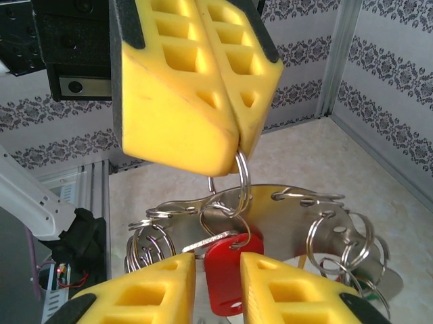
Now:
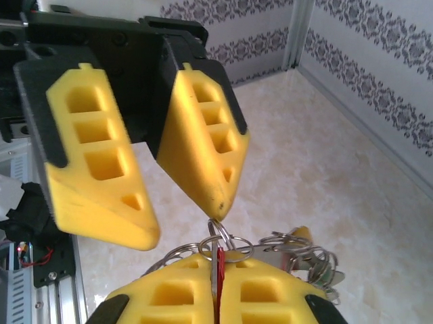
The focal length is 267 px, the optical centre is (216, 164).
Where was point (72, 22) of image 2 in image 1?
moved
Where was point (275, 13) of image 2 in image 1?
[309, 67]
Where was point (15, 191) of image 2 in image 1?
[69, 215]
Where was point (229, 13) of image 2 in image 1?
hidden
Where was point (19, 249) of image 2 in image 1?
[58, 270]
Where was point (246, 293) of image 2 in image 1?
on the gripper
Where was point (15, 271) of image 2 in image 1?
[52, 291]
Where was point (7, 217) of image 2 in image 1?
[58, 238]
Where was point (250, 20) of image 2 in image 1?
[286, 72]
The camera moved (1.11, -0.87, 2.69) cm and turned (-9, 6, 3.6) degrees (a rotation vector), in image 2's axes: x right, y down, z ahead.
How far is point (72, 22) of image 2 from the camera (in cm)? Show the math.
Same point in image 1: it moved, so can't triangulate
Depth by eye ≈ 10.0 cm
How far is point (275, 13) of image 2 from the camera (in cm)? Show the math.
Same point in image 1: (309, 67)
Lens distortion: small
With the camera's turn undone = (309, 67) rotated by (9, -6, -3.6) degrees = (276, 15)
Shift in y = 15 - 13 = 2 px, too small to triangulate
Depth by eye ≈ 73.8 cm
